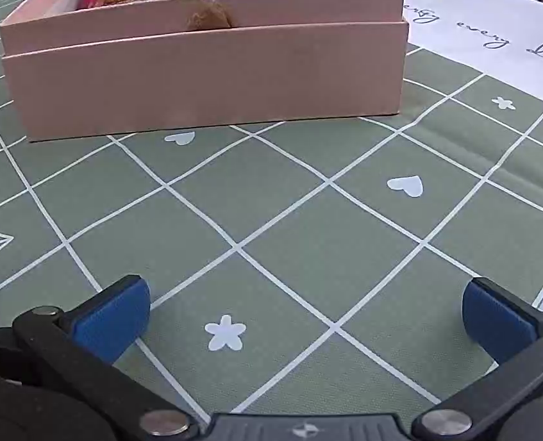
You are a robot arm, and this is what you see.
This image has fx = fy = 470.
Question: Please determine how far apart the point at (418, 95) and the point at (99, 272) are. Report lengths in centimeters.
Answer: 18.4 cm

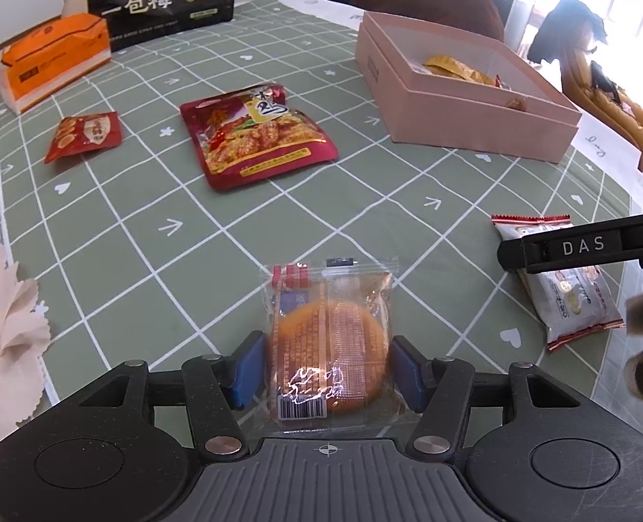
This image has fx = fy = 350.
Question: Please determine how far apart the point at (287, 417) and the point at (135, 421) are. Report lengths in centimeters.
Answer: 7.2 cm

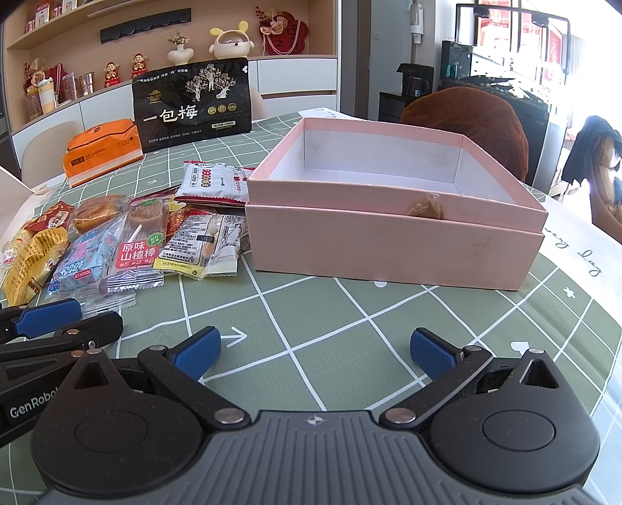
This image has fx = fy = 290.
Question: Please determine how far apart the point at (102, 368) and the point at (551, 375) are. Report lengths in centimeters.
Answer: 13.2 cm

